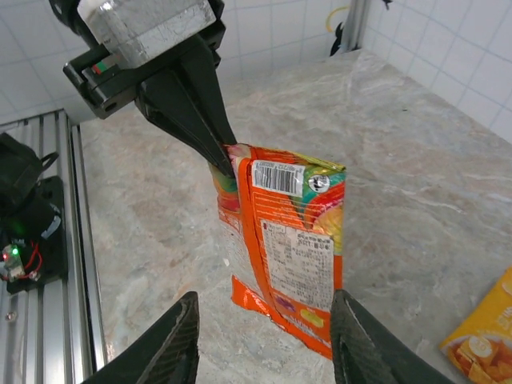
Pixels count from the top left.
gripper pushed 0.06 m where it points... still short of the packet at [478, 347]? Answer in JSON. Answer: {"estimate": true}
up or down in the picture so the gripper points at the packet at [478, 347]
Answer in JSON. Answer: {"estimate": "down"}
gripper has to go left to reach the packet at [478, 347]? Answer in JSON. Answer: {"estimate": false}
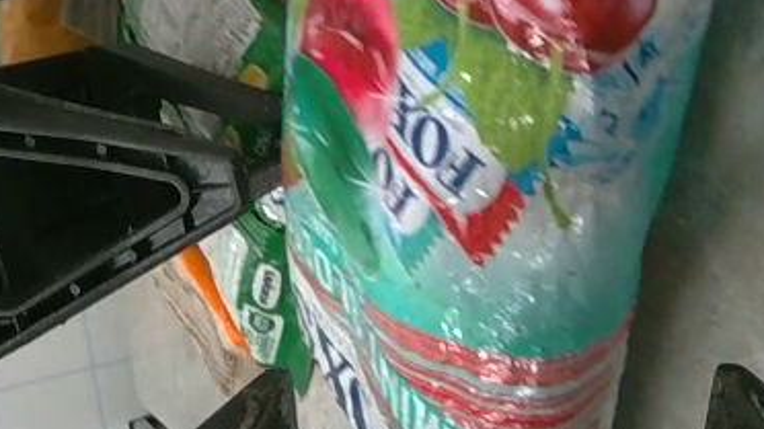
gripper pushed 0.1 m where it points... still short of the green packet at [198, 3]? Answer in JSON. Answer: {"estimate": true}
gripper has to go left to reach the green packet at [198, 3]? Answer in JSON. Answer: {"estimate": true}
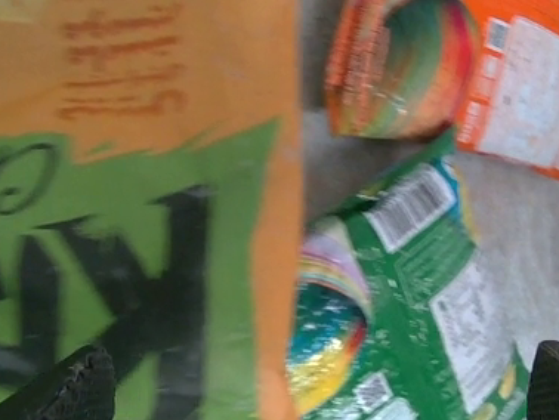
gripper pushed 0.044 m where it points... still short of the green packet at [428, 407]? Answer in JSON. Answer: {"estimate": true}
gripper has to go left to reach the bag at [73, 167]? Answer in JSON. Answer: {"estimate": true}
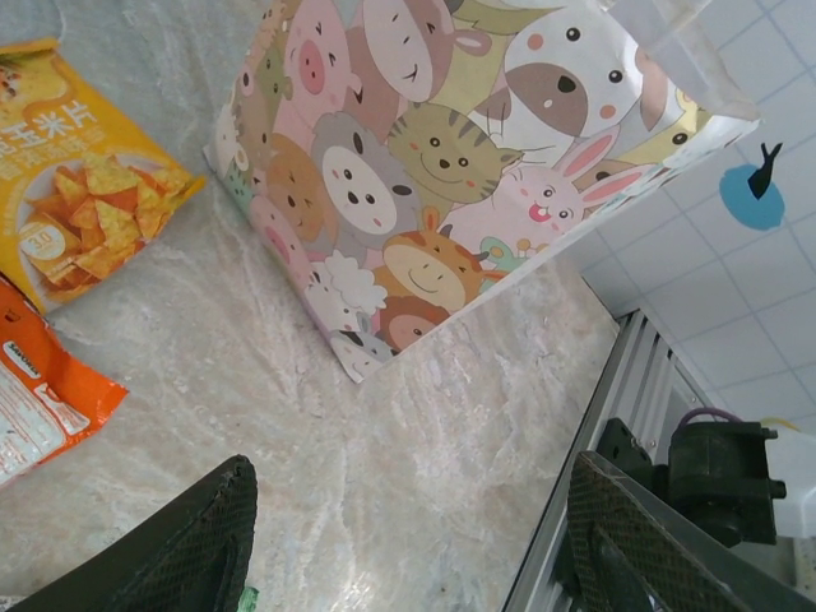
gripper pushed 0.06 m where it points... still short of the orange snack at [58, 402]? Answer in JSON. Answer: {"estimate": true}
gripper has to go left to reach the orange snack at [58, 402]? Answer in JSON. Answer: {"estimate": true}
